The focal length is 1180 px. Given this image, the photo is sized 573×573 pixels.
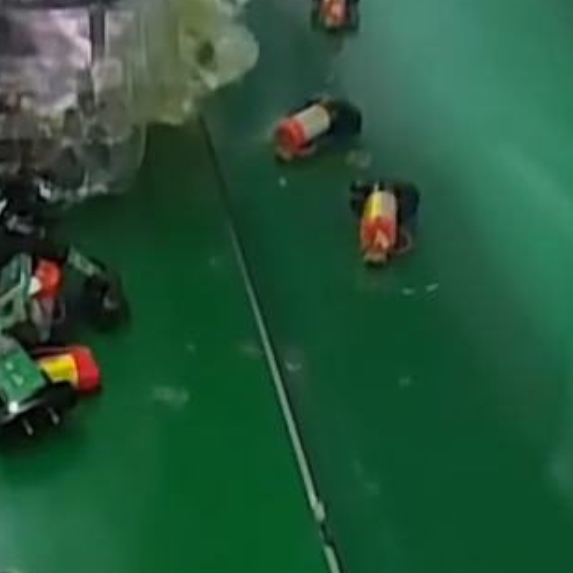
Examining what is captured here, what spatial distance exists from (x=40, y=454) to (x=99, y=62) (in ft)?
0.575

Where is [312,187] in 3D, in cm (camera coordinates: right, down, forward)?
(1.4, -5.2, 63.1)

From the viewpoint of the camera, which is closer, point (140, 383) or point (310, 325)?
point (140, 383)

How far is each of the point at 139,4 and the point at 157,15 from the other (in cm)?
2.1

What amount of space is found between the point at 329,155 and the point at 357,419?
22.5cm

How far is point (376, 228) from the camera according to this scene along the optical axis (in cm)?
54.0

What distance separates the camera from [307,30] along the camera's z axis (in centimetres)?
77.1

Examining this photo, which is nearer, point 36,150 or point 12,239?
point 12,239

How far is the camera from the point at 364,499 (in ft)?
1.381

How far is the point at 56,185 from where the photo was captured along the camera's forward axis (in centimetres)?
53.3

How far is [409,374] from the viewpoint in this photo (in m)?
0.470

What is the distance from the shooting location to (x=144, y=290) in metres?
0.551

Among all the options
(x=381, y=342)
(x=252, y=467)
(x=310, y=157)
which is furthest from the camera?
(x=310, y=157)

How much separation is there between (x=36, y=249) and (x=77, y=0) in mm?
103

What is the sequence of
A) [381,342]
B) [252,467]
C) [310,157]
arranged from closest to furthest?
1. [252,467]
2. [381,342]
3. [310,157]

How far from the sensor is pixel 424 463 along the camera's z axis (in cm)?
43.2

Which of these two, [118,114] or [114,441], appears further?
[118,114]

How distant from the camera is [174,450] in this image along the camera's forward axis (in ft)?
1.449

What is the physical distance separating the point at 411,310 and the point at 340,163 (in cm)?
14.6

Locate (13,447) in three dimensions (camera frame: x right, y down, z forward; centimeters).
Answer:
(-9.7, 5.7, 42.0)

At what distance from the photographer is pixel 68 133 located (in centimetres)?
52.2

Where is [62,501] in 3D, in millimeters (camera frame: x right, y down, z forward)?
(-80, 77, 421)

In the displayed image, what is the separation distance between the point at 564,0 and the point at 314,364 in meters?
0.591
